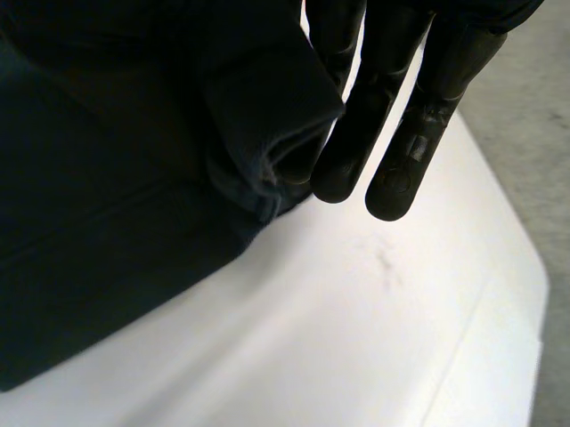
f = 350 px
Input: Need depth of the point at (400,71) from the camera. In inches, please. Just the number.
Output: 5.0
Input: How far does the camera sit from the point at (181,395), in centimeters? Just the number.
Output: 17.0
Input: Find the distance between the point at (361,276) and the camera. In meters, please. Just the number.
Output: 0.278
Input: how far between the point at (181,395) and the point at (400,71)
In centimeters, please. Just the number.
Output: 17.4
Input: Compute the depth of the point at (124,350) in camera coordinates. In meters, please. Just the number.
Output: 0.162
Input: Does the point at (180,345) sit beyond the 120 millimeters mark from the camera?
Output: yes
